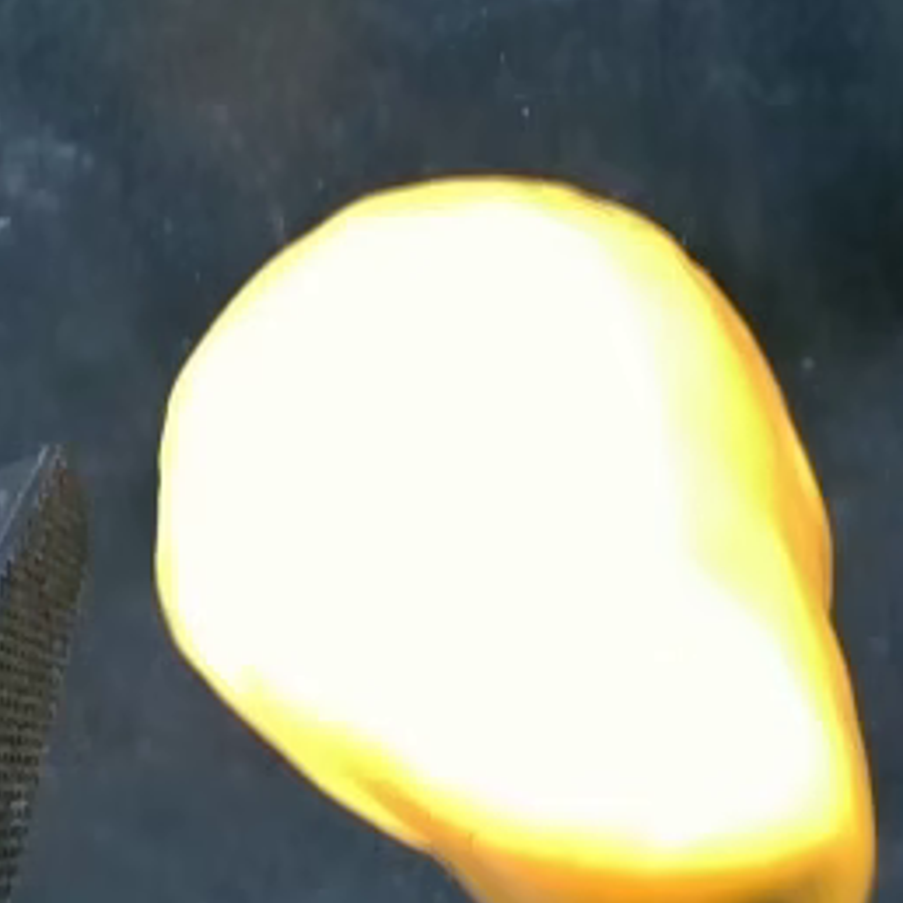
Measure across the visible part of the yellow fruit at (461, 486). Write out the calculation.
True size ≈ 6.9 cm
Endpoints: (229, 305), (869, 804)
Size in pixels = √((869 - 229)² + (804 - 305)²) = 812 px
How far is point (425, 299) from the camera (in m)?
0.10
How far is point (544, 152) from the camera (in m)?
0.14
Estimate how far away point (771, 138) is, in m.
0.14
